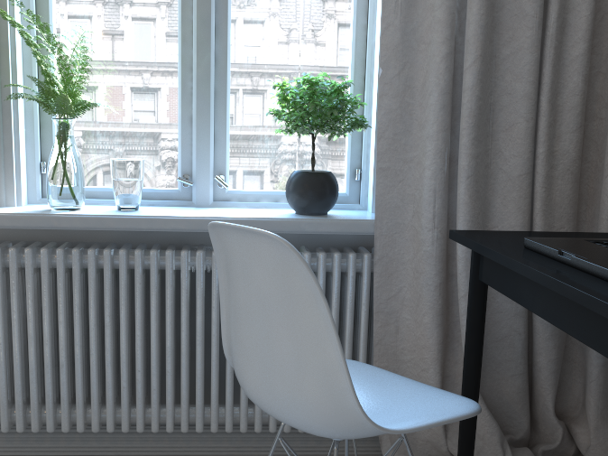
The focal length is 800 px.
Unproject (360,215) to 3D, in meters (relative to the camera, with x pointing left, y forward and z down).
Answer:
(-0.16, 2.35, -0.04)

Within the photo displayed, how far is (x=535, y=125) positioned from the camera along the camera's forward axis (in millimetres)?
2176

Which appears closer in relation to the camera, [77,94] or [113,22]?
[77,94]

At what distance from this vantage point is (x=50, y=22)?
2372 mm

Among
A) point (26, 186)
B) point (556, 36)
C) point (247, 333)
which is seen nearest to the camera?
point (247, 333)

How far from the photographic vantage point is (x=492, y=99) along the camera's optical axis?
2.18 m

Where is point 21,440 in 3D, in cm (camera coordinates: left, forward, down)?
(87, 238, 65)

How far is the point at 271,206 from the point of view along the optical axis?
2.47 meters

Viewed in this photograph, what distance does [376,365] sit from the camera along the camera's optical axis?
2283 mm

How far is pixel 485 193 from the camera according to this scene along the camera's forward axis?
2.19 m

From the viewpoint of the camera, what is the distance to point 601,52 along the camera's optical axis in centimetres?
224

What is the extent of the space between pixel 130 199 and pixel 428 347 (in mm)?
938

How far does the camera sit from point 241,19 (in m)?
2.44

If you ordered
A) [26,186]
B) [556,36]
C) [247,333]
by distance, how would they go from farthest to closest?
[26,186], [556,36], [247,333]

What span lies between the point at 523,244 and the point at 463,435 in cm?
54

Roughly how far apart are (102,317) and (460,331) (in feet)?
3.44

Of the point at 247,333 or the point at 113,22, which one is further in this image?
the point at 113,22

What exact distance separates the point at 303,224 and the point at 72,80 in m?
0.75

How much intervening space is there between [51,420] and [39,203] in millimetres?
648

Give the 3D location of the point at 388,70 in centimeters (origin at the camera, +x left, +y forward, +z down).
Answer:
(-22, 217, -41)

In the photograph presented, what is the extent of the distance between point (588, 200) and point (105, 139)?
4.66 ft

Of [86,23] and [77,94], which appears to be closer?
[77,94]

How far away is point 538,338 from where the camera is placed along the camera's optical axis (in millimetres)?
2206
